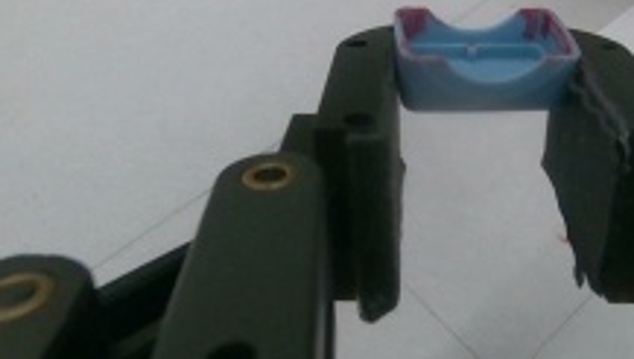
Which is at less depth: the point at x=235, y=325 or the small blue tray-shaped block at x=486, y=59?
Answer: The point at x=235, y=325.
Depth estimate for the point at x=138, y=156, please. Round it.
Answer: Roughly 19 cm.
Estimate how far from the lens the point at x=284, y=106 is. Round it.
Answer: Close to 20 cm.
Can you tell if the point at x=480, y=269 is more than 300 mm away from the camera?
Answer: no
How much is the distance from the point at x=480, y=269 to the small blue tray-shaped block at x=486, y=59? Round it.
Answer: About 9 cm, straight-line.
